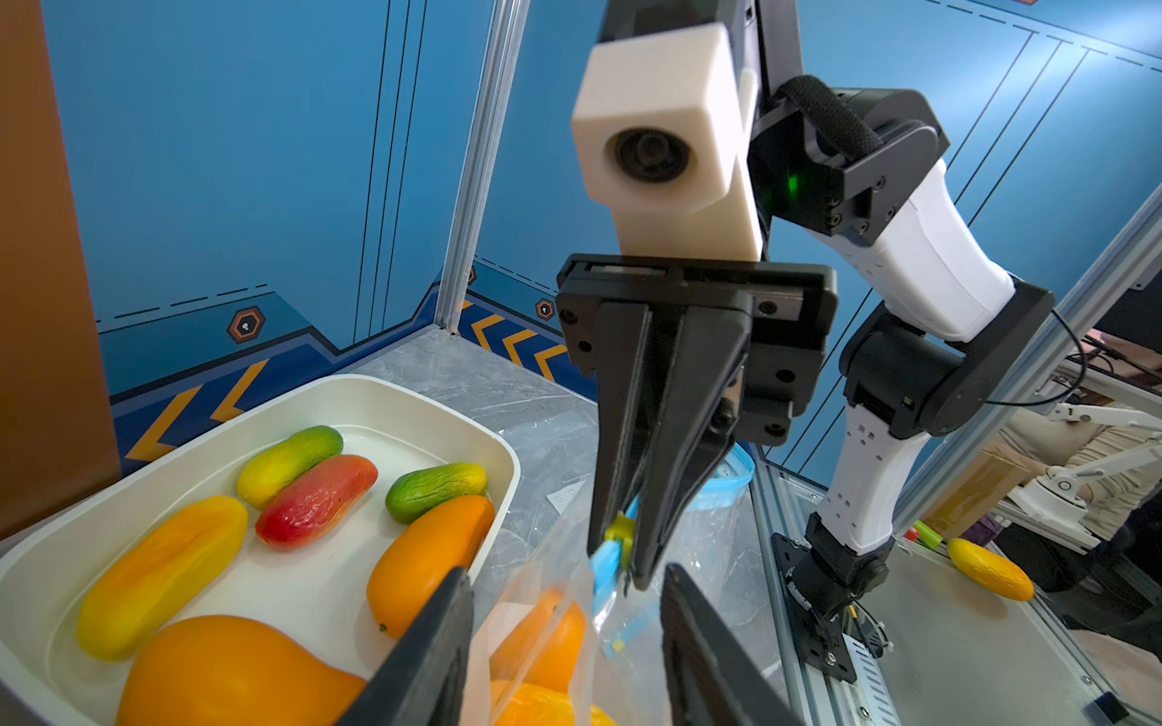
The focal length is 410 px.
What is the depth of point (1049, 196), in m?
0.605
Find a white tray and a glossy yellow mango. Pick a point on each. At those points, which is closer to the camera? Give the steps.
White tray: at (300, 591), depth: about 37.4 cm
Glossy yellow mango: at (183, 555), depth: about 32.7 cm
Comparison: 32.7 < 37.4
Answer: glossy yellow mango
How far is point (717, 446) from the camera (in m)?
0.159
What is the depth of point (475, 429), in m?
0.532
